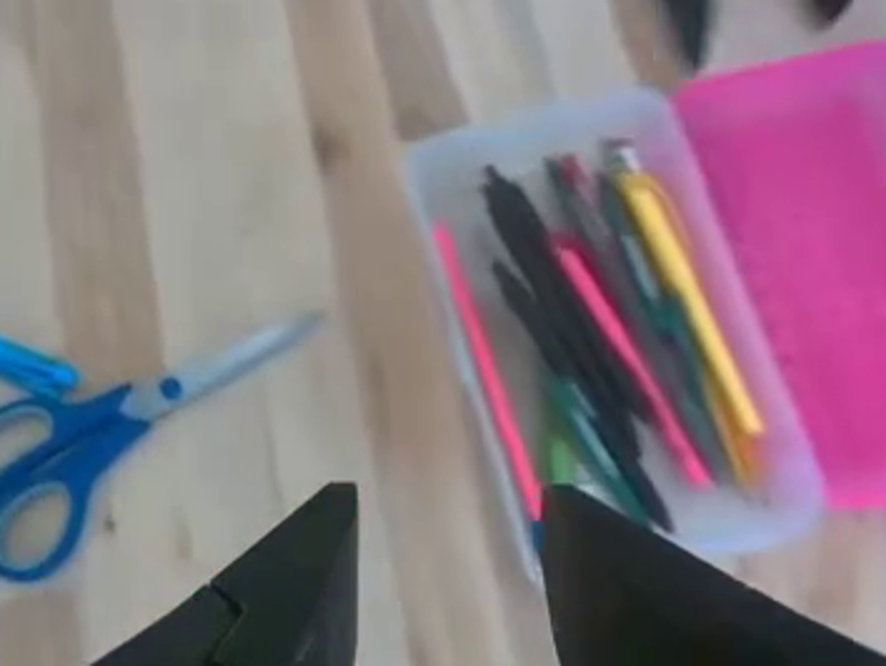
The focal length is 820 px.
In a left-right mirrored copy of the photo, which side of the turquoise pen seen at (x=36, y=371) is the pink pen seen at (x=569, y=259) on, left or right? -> Left
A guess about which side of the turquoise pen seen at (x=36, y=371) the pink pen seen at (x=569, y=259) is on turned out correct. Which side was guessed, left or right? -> Right
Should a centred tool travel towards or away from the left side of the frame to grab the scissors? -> Towards
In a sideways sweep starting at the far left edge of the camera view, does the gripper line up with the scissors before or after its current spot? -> Before
